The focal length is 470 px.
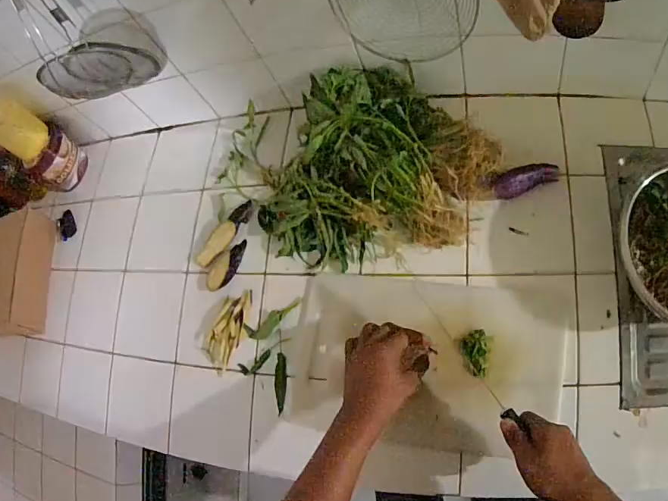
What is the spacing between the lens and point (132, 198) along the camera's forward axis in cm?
87.5

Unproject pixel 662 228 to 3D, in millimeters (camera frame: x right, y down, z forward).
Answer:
(463, -33, 547)

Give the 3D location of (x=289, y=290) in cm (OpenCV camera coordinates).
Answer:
(-6.8, 6.1, 70.6)

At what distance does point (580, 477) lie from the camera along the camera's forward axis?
394mm

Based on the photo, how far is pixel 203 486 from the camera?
129.4 centimetres

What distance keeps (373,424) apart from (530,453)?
18.0 centimetres

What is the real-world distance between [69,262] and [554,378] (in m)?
0.93

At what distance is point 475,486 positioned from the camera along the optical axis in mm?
542

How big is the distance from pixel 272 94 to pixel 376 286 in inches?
14.72

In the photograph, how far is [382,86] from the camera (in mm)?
682

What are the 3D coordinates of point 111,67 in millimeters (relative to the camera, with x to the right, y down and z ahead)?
(-362, -285, 644)

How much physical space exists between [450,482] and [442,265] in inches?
11.89

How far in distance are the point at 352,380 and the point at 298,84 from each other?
1.559 ft

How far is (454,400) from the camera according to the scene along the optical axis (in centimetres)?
57.9

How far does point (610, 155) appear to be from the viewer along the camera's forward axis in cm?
61.9

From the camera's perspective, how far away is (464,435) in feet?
1.84

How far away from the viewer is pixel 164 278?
0.80 meters
